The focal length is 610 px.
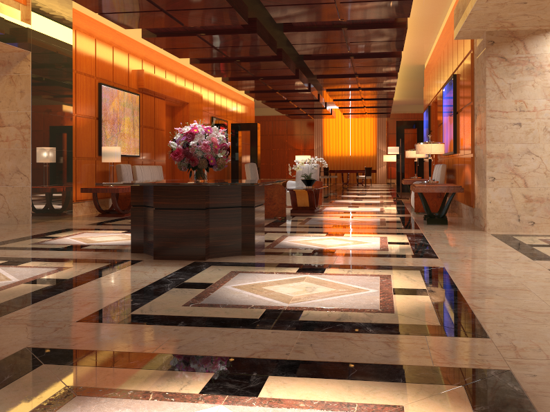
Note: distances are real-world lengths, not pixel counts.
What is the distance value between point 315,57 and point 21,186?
6850 mm

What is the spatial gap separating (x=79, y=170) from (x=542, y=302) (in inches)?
364

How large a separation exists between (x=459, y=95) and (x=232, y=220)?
244 inches

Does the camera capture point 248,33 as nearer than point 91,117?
Yes

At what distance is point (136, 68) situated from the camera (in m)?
14.0

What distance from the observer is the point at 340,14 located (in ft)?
31.2

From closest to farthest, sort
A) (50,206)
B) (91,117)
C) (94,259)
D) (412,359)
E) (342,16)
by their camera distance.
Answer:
(412,359) < (94,259) < (342,16) < (50,206) < (91,117)

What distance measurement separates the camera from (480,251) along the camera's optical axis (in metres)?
6.46

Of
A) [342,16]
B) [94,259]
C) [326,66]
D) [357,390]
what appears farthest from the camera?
[326,66]

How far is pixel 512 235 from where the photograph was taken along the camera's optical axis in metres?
7.92

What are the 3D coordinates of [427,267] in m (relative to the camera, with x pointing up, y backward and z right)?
(-0.54, -5.46, 1.35)

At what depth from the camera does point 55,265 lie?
5.64m

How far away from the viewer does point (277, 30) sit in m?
14.4

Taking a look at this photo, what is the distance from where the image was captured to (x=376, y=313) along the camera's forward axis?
3.76 metres

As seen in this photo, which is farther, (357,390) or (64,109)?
(64,109)

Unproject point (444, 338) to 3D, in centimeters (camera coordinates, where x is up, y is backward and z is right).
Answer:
(-68, -322, 88)

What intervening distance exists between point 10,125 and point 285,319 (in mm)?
7756

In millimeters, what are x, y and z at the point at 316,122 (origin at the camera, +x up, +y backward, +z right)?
(4520, -32991, 2251)

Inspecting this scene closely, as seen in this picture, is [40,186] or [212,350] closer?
[212,350]

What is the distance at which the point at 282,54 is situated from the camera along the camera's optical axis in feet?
44.8

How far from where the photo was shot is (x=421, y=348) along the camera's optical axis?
10.0 ft

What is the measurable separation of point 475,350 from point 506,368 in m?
0.26

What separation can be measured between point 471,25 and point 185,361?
6589 millimetres
